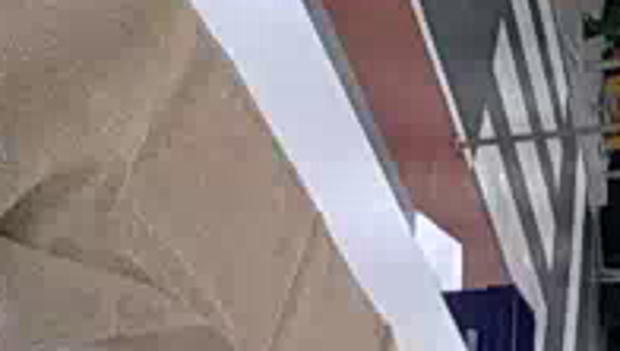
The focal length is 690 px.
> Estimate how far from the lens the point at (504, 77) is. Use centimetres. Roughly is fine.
Its depth is about 501 cm.
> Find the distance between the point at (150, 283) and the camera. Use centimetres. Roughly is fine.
It's roughly 40 cm from the lens.
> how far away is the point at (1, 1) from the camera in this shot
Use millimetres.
That's 335 mm.
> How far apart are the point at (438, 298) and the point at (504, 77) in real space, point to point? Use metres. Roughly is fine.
Somewhere around 4.38 m.
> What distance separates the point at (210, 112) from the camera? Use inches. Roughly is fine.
About 19 in.
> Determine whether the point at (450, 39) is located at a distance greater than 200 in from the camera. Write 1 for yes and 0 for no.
0
